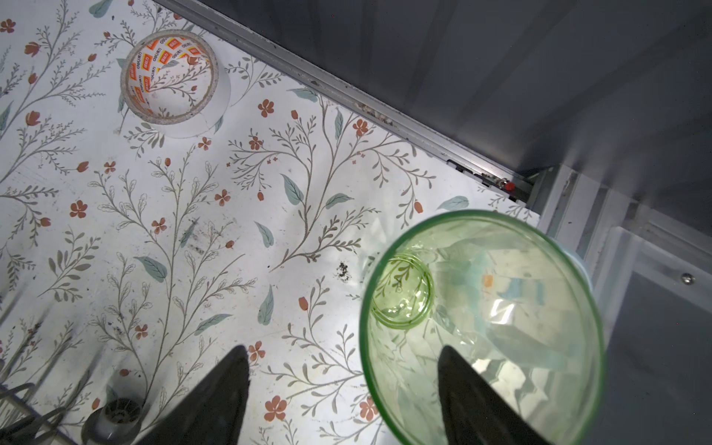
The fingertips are 128 millimeters off the tabletop.
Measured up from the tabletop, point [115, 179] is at 0 millimeters.
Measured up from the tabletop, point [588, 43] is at 99 millimeters.
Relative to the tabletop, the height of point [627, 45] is 105 millimeters.
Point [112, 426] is 30 millimeters above the tabletop.
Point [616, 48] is 102 millimeters above the tabletop.
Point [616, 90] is 82 millimeters above the tabletop.
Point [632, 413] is 0 millimeters above the tabletop.
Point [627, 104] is 77 millimeters above the tabletop.
